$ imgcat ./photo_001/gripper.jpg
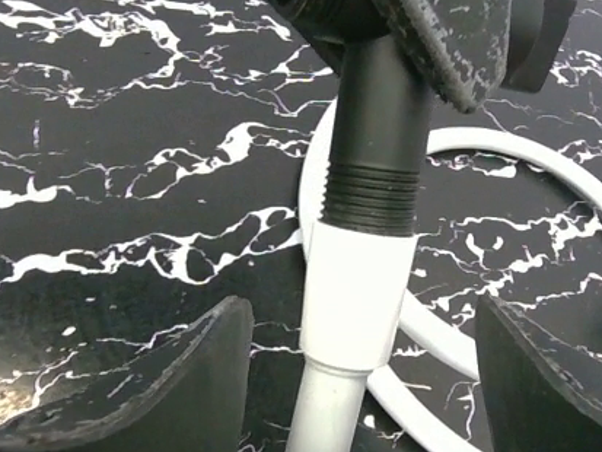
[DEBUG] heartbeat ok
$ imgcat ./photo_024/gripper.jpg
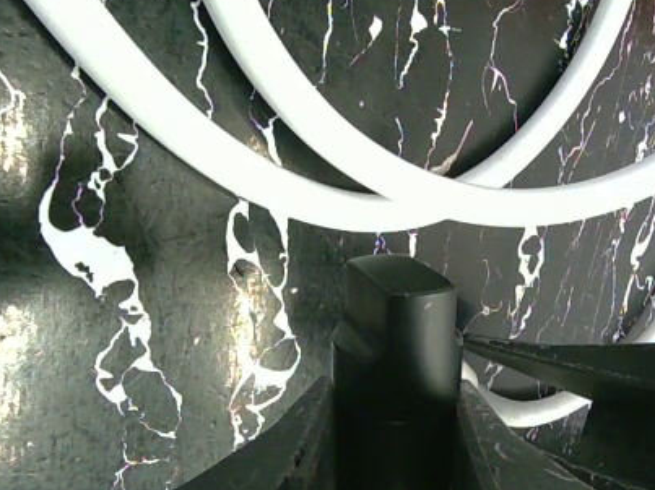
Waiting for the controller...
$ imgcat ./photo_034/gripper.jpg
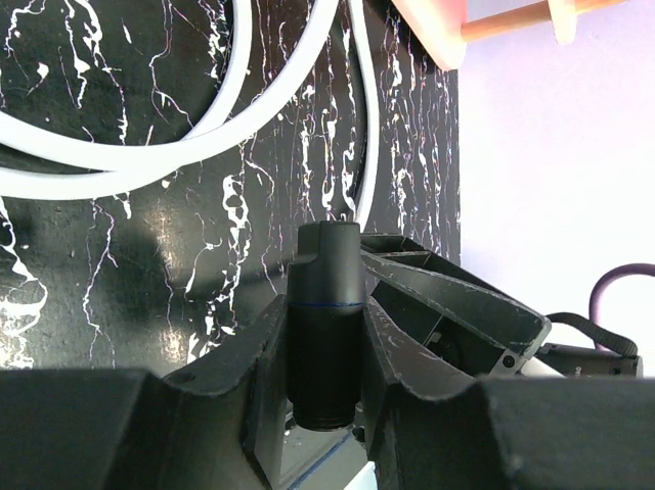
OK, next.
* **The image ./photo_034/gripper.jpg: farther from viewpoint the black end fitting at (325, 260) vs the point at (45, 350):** point at (45, 350)
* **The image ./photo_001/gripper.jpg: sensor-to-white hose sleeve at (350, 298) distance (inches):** 4.5
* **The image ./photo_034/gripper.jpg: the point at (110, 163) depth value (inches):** 8.2
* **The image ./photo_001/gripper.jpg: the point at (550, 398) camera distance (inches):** 3.1
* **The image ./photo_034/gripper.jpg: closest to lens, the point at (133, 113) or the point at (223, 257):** point at (133, 113)
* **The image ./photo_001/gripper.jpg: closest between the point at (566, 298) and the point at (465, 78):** point at (465, 78)
